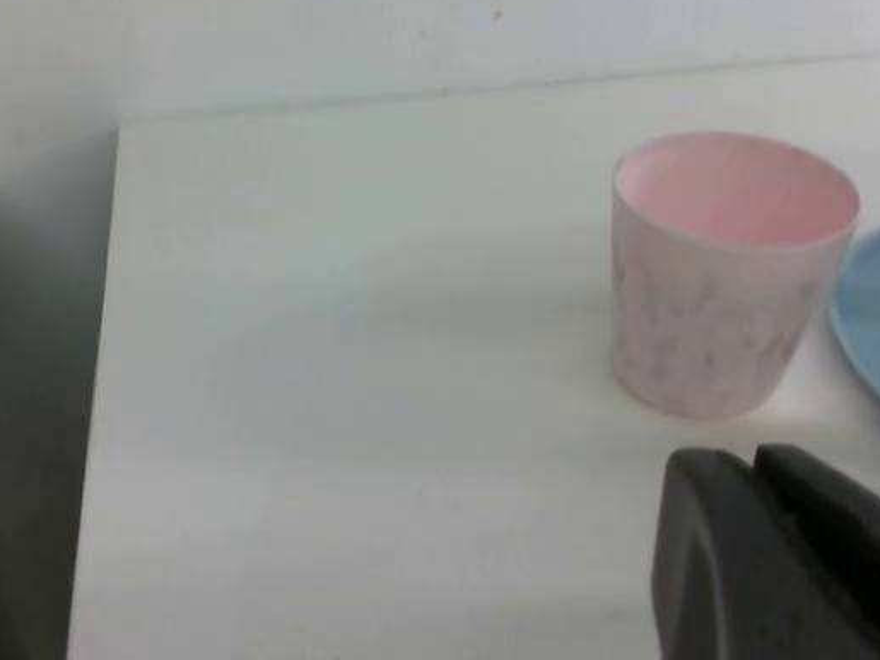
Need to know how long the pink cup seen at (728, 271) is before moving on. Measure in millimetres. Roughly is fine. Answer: 99 millimetres
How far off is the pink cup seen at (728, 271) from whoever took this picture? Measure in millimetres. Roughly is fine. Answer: 316 millimetres
